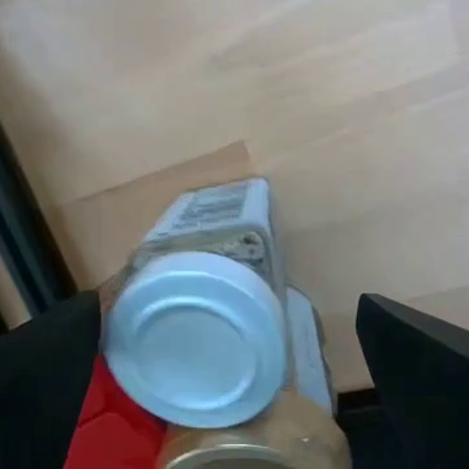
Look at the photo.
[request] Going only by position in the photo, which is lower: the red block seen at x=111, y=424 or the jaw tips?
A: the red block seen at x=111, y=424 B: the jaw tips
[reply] A
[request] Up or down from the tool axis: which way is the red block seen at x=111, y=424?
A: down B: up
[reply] A
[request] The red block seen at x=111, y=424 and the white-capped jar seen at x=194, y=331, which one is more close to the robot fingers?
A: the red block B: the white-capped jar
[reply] B
